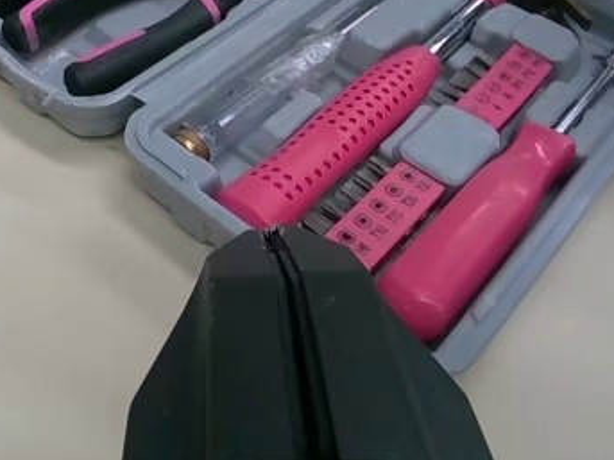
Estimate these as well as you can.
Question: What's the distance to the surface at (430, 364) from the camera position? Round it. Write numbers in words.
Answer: Seven centimetres

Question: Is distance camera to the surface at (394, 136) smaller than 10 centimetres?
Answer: No

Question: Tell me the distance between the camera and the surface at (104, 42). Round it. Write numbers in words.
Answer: Twenty-four centimetres

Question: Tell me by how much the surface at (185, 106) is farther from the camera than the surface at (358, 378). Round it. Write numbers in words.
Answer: Fifteen centimetres

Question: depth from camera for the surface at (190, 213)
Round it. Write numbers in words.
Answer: Twenty centimetres

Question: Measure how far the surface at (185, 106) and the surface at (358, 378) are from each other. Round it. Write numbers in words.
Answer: Seventeen centimetres

